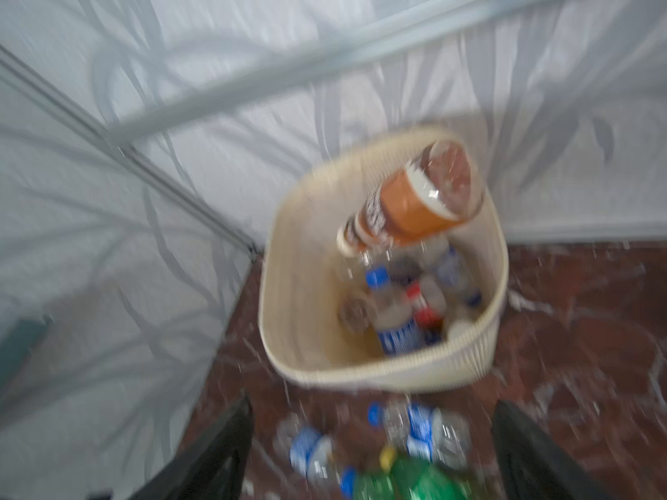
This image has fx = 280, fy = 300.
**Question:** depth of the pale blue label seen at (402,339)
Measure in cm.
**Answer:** 37.6cm

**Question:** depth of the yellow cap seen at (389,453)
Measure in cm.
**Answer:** 41.4cm

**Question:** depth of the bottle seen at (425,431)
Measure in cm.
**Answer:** 40.5cm

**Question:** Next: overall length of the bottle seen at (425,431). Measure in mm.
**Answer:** 156mm

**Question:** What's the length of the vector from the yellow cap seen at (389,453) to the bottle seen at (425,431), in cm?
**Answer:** 6.4cm

